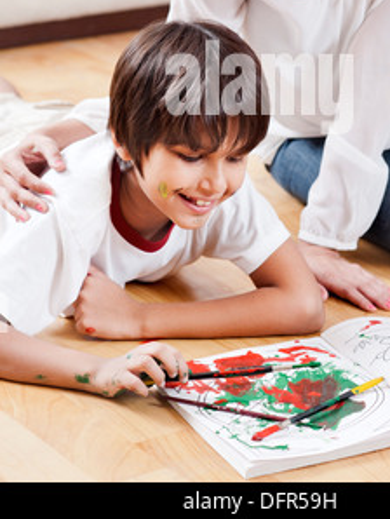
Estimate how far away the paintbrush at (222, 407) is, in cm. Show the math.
Edge pixels: (159, 396), (285, 421)
Physical span parallel to the image plane ≈ 12.7 cm
Span in pixels = √((285 − 159)² + (421 − 396)²) = 128 px
Focal length ≈ 1960 px
Distance from the camera = focal length × physical span / span in pixels = 1960 × 12.7 / 128 = 194.5 cm
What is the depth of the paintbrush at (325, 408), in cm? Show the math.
Edge pixels: (253, 440), (383, 379)
Physical span parallel to the image plane ≈ 14.2 cm
Span in pixels = √((383 − 253)² + (440 − 379)²) = 144 px
Distance from the camera = focal length × physical span / span in pixels = 1960 × 14.2 / 144 = 193.3 cm
